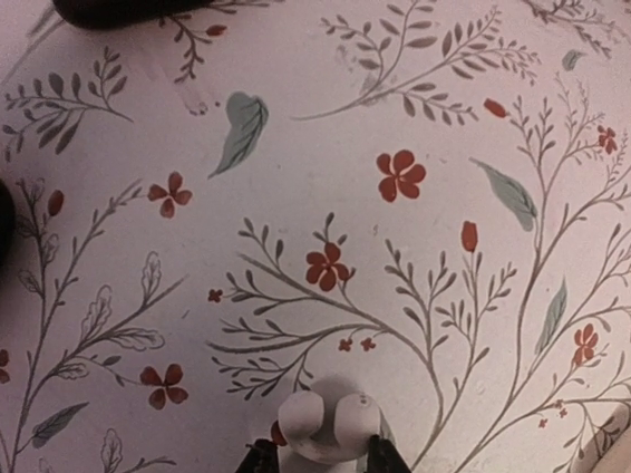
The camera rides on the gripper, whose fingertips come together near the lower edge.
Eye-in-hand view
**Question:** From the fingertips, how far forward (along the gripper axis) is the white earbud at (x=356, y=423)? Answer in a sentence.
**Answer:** The along-axis distance from the fingertips to the white earbud at (x=356, y=423) works out to 0.4 in.

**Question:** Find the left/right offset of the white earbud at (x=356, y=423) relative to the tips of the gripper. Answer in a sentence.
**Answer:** The side-to-side move that centers the gripper on the white earbud at (x=356, y=423) is 0.4 in right.

